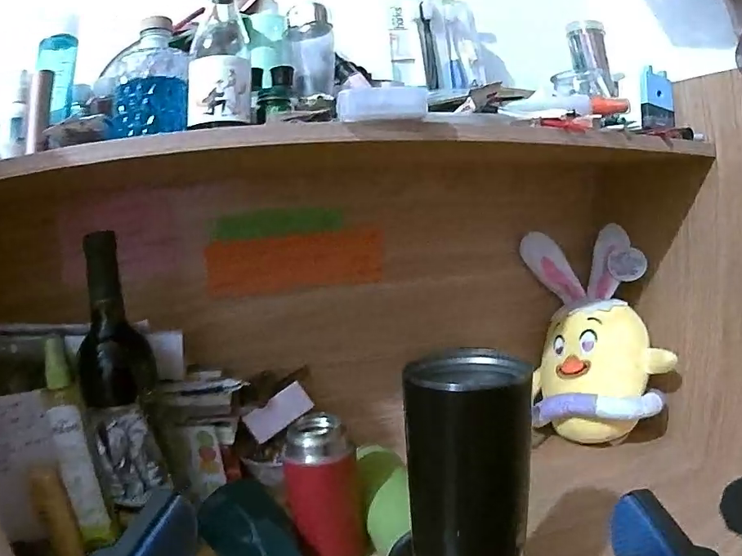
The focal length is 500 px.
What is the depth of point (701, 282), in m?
0.507
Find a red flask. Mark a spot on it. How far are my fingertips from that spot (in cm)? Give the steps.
Where the fingertips would meet: pixel (402, 484), depth ≈ 13.1 cm
Red flask: pixel (320, 471), depth ≈ 37.5 cm
Forward = object depth - fingertip depth = 37.5 - 13.1 = 24.4 cm
Right of the fingertips ≈ -6.3 cm
Down from the fingertips ≈ 5.6 cm
Total distance = sqrt(forward^2 + right^2 + down^2) = sqrt(24.4^2 + (-6.3)^2 + 5.6^2) = 25.8 cm
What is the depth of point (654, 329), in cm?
59.7
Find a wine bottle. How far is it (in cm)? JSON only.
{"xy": [221, 47], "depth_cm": 32.3}
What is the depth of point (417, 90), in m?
0.318
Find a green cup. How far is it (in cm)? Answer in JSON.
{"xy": [384, 486], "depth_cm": 42.6}
